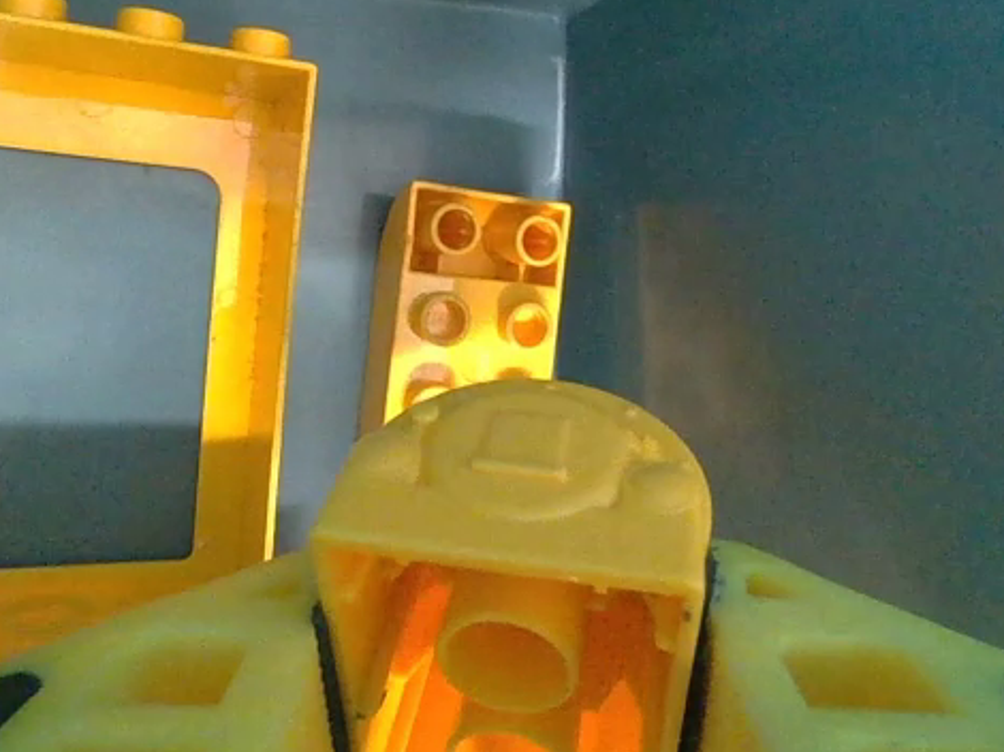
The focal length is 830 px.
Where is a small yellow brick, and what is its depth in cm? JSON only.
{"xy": [475, 308], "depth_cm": 15.2}
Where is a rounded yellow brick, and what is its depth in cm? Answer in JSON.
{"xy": [518, 500], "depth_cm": 6.8}
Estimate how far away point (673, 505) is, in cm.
7.0
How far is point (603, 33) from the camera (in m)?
0.160
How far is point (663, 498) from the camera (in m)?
0.070
